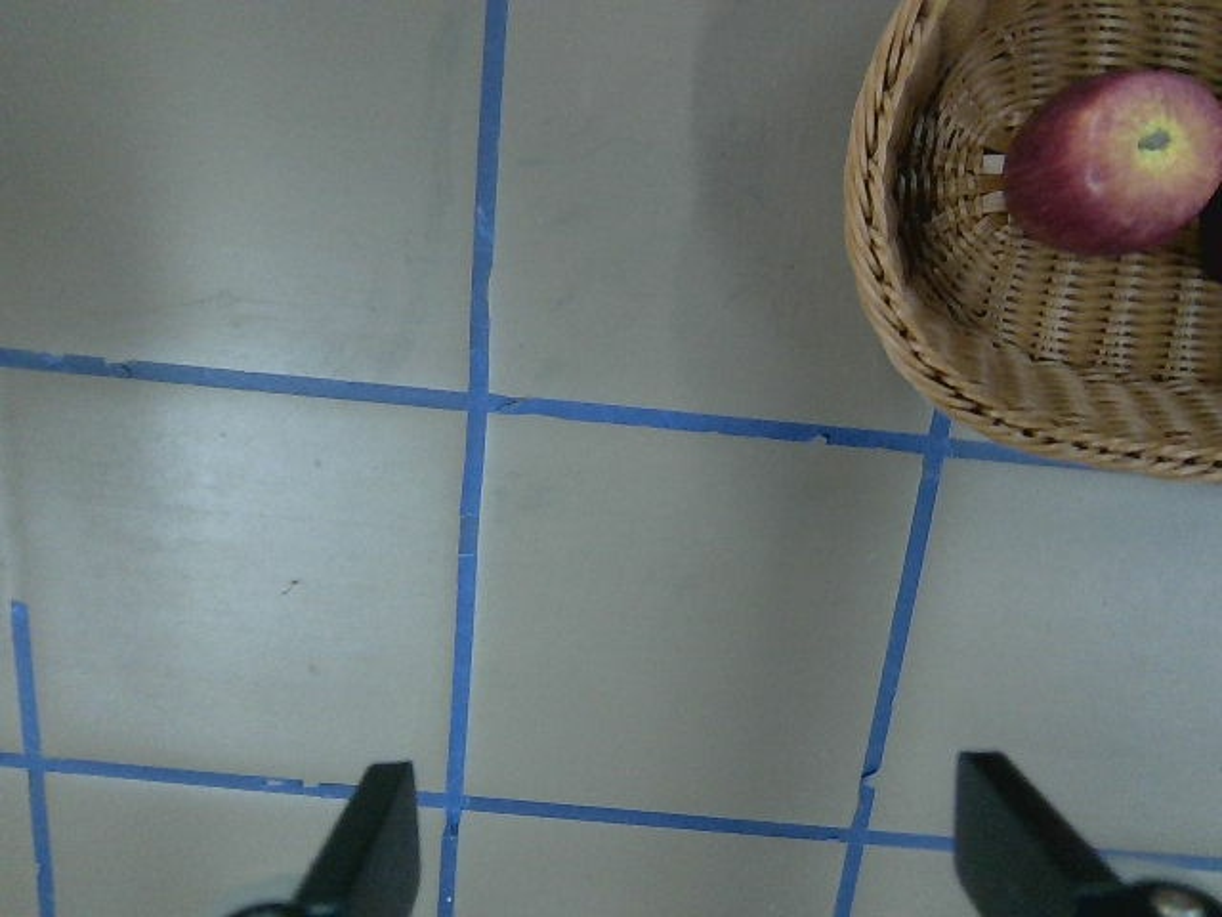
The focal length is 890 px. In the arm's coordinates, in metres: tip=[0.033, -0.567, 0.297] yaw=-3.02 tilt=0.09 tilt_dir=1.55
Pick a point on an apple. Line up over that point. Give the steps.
Apple: at (1114, 167)
Where the gripper would land: (645, 455)
Error right in the picture: about 0.185 m
Error up in the picture: about 0.128 m
Picture right, in the arm's axes = (cos(yaw), sin(yaw)) = (cos(-3.02), sin(-3.02)) = (-0.993, -0.121)
Picture up, in the arm's axes = (-sin(yaw), cos(yaw)) = (0.121, -0.993)
Move = error right * picture right + error up * picture up = 0.185 * (-0.993, -0.121) + 0.128 * (0.121, -0.993) = (-0.168, -0.149) m
Goal = tip + move = (0.033, -0.567) + (-0.168, -0.149) = (-0.135, -0.716) m
Length of the move = sqrt((-0.168)^2 + (-0.149)^2) = 0.225 m
Lined up before moving (within 0.02 m)? 0.225 >= 0.02, so no
